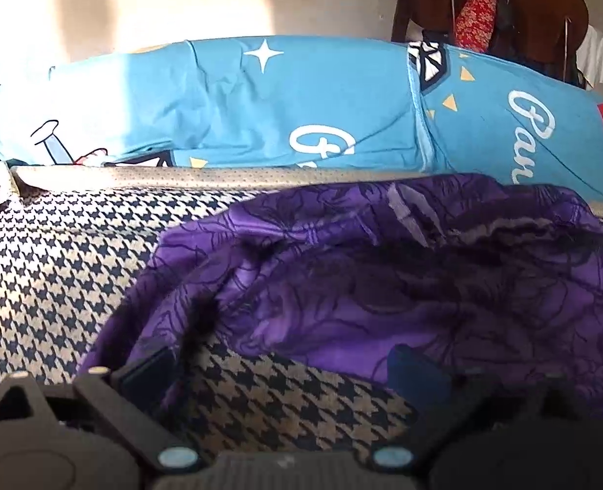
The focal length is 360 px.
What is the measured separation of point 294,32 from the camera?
1.09 m

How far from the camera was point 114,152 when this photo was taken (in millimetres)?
438

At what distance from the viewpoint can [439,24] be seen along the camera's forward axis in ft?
3.79

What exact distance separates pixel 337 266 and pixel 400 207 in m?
0.07

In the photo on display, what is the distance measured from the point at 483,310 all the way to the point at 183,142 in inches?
15.13

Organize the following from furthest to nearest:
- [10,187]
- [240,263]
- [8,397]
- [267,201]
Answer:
[10,187]
[267,201]
[240,263]
[8,397]

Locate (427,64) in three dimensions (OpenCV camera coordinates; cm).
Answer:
(15.7, -22.5, 39.3)

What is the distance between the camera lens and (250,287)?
0.882ft

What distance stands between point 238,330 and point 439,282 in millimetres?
154

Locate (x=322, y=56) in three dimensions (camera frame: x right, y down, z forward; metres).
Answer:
(0.028, -0.229, 0.400)

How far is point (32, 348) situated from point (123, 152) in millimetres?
287

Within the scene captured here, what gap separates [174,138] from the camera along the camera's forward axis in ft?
1.41

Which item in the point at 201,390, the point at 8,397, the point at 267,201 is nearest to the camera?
the point at 8,397

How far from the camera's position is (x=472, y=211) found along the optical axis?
28.6cm

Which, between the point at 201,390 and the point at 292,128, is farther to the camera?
the point at 292,128

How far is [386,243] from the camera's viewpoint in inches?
10.84

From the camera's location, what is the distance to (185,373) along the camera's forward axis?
0.25 metres

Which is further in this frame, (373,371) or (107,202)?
(107,202)

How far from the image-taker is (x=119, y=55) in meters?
0.41

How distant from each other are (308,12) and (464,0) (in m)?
0.57

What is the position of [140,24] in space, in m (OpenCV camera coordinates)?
(-0.383, -0.547, 0.708)

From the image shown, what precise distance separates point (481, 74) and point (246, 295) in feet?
1.31

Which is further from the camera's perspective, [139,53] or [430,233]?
[139,53]
